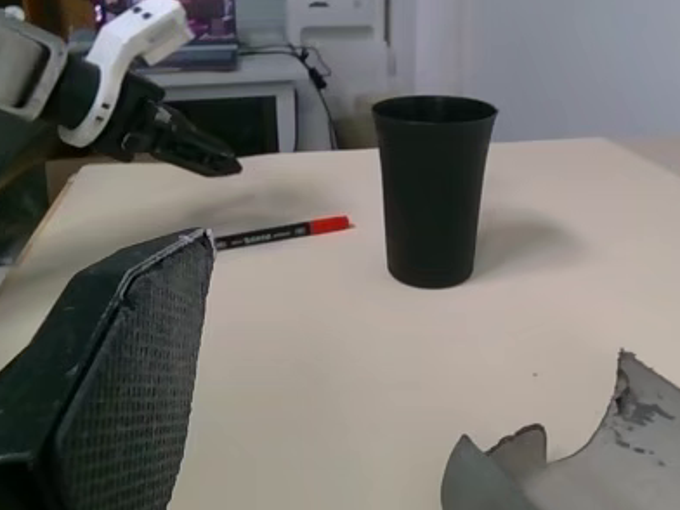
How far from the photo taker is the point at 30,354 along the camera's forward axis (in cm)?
6.7

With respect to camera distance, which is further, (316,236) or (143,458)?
(316,236)

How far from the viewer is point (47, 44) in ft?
1.433

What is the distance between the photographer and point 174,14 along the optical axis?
1.529 ft

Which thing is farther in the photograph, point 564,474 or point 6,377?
point 564,474

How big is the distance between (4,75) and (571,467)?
15.43 inches

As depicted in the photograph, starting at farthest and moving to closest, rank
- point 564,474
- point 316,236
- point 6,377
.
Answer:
point 316,236 > point 564,474 > point 6,377

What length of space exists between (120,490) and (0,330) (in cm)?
39.3

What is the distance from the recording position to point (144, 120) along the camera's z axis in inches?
19.50

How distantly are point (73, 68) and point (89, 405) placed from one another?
443 millimetres

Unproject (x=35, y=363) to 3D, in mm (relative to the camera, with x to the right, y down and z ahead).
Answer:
(-28, 10, 66)

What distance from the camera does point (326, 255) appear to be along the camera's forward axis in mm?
500

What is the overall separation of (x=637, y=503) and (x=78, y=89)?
1.331 feet

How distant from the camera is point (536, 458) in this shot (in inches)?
11.39

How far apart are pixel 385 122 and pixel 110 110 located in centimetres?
19.4

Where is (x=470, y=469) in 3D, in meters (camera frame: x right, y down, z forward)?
(0.049, 0.079, 0.254)

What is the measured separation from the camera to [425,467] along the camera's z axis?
0.987 feet

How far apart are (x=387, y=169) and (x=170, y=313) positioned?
353mm

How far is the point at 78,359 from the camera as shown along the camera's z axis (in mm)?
65

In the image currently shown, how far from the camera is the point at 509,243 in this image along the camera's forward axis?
50.8 cm

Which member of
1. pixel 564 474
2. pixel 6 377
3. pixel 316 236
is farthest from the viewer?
pixel 316 236

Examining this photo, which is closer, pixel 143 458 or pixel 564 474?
pixel 143 458

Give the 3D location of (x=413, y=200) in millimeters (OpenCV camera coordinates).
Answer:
(47, -34, 425)
